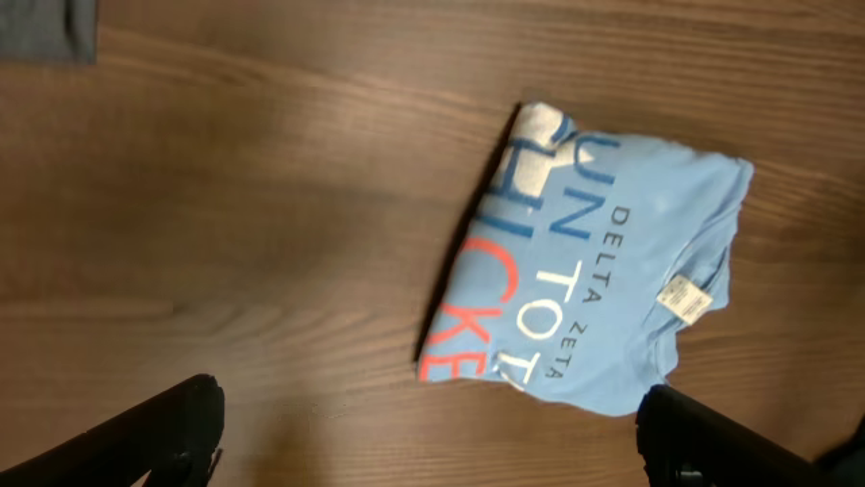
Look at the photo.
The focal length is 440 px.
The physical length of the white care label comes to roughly 1.4 inches.
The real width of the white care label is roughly 1.0 inches.
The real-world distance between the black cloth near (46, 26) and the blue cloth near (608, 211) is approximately 13.6 inches.
